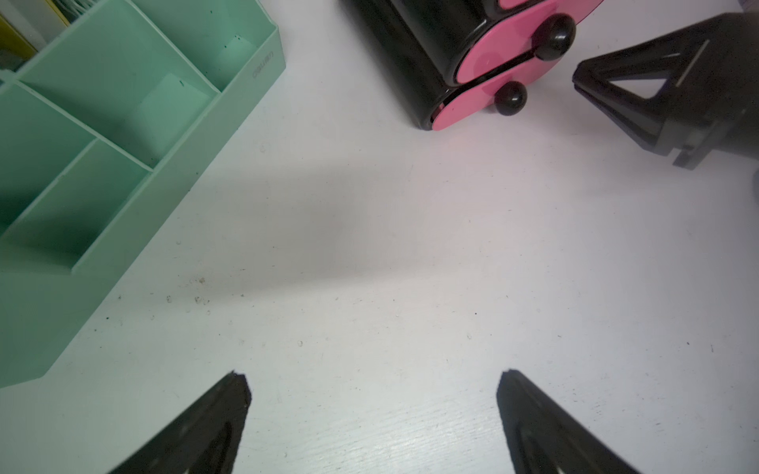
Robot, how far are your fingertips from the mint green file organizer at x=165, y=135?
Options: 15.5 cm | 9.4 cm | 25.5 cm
25.5 cm
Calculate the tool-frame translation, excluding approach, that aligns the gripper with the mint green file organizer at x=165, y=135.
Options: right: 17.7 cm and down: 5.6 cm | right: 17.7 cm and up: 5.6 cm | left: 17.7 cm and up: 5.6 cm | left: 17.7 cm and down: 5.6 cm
left: 17.7 cm and up: 5.6 cm
